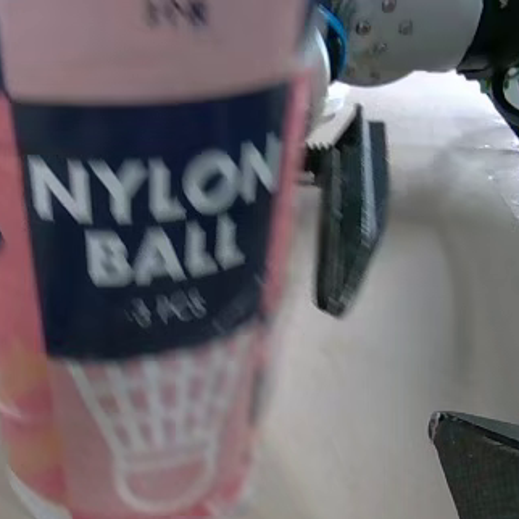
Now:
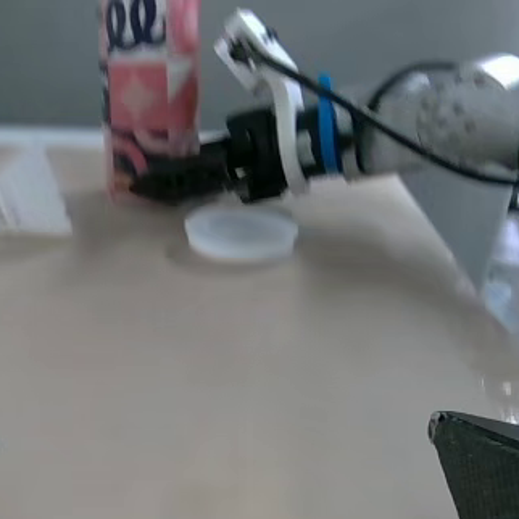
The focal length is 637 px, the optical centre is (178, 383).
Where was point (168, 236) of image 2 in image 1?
hidden
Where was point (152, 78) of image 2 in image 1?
out of view
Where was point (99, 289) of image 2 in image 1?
hidden
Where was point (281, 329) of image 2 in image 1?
hidden
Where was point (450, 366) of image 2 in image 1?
[491, 213]
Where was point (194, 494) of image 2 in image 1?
hidden
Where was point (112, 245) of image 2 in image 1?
hidden
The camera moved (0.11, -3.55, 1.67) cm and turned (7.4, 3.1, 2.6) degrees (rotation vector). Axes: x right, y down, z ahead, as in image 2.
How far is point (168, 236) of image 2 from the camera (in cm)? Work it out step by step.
Same point in image 1: hidden, so can't triangulate
Estimated depth: about 40.9 cm
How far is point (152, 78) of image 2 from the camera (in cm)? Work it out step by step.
Same point in image 1: out of view, so can't triangulate
Estimated depth: about 41.5 cm
